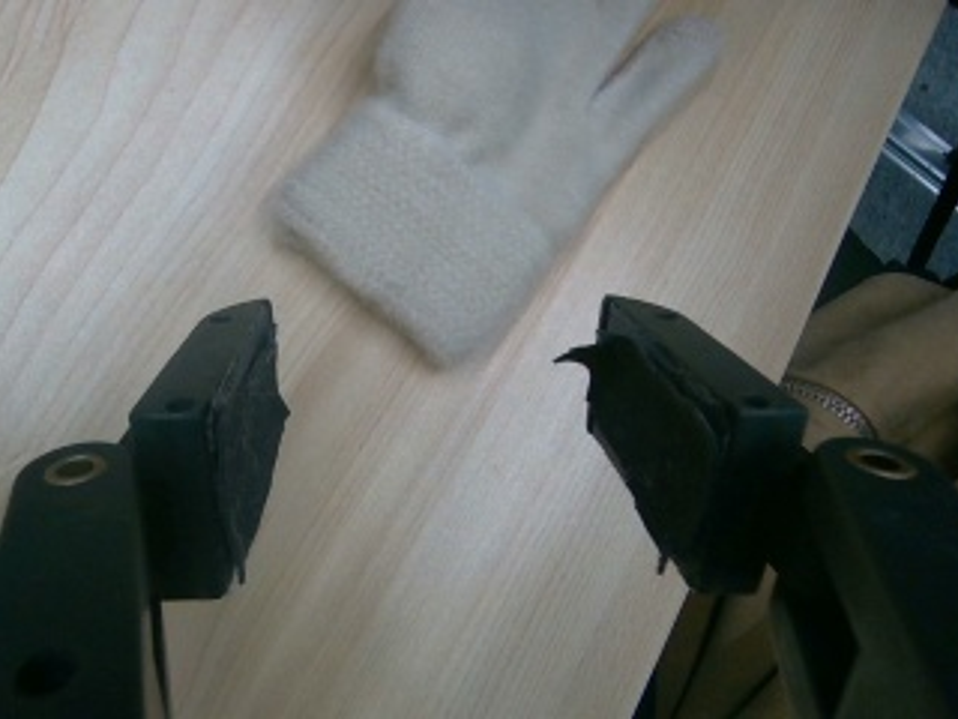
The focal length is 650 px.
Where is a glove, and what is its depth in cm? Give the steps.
Pixel: (432, 205)
Edges: (383, 46), (591, 208)
Size in the image = √((591 − 383)² + (208 − 46)²) = 264 px
Physical size ≈ 8.2 cm
Depth = focal length × physical size / size in the image = 650 × 8.2 / 264 = 20.2 cm
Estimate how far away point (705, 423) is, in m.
0.08
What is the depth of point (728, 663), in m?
0.23
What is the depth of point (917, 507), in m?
0.06
